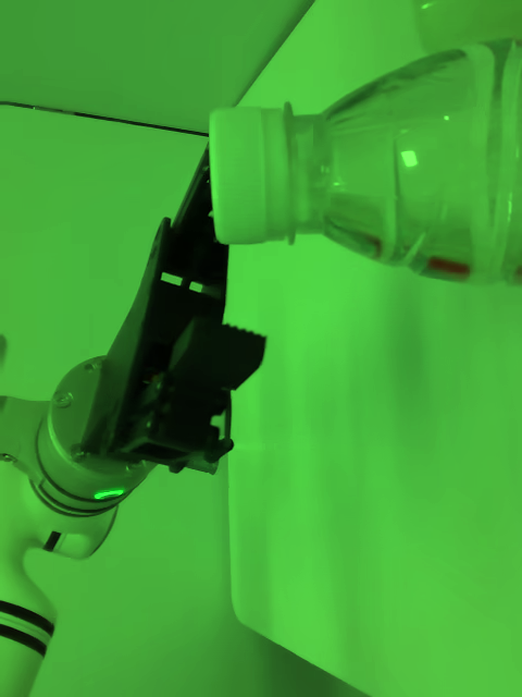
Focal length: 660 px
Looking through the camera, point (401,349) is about 48 cm away.
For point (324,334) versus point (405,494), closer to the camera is point (405,494).
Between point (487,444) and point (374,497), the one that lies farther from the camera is point (374,497).
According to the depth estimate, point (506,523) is 38 cm from the camera.
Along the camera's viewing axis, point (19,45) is 66 cm out.
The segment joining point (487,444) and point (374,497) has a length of 13 cm.
